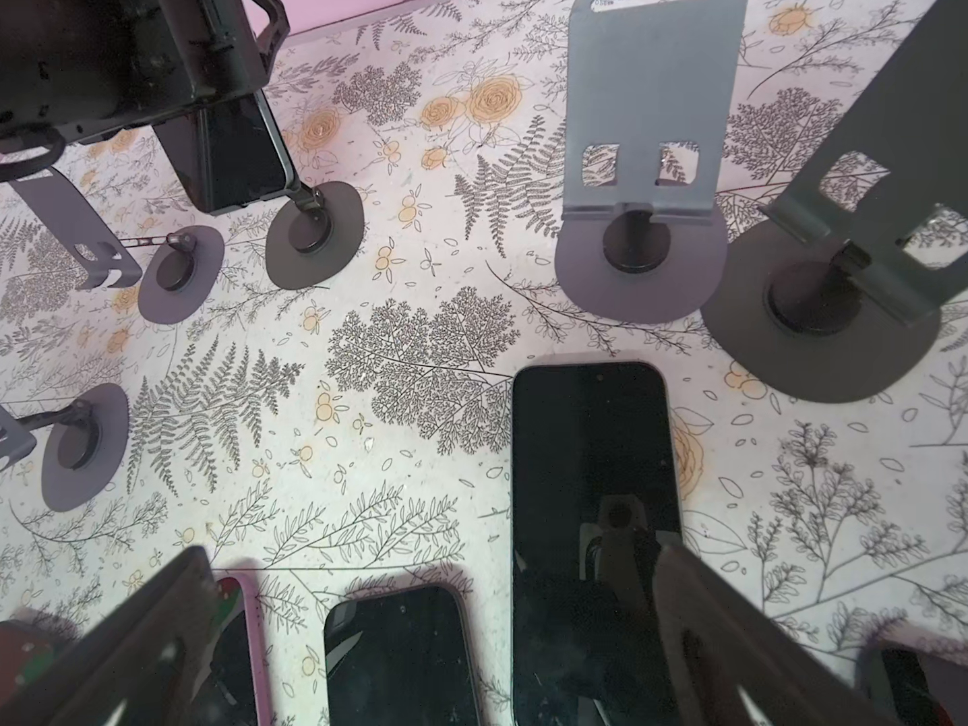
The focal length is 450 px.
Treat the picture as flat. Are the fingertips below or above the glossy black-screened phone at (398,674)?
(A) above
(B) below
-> (A) above
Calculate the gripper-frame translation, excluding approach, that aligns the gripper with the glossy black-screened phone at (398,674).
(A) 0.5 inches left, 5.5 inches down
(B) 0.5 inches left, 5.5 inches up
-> (A) 0.5 inches left, 5.5 inches down
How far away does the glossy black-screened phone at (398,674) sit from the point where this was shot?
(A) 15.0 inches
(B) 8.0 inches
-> (B) 8.0 inches
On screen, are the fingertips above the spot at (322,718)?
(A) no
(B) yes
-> (B) yes
